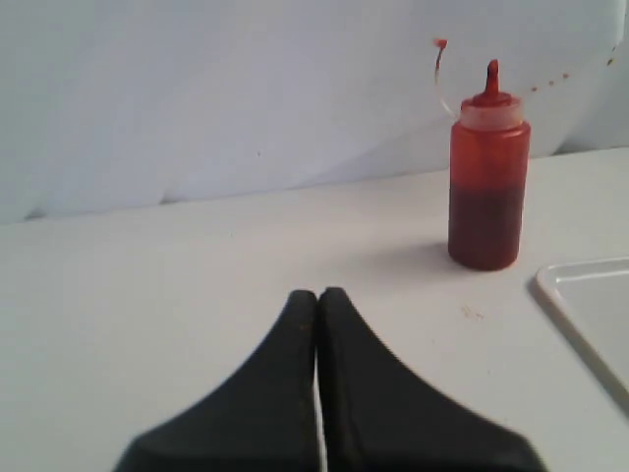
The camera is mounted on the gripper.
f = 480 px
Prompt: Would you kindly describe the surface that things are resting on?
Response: Things are resting on a plain, pale, flat surface.

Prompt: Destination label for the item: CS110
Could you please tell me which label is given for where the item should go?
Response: The item should go to the place labelled CS110.

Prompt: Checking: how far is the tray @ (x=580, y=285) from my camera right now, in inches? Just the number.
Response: 18

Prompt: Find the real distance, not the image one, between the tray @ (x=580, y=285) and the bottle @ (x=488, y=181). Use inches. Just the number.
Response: 5

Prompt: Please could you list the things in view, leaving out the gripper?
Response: A red squeeze bottle and a pale tray-like object

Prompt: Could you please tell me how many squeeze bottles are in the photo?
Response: One

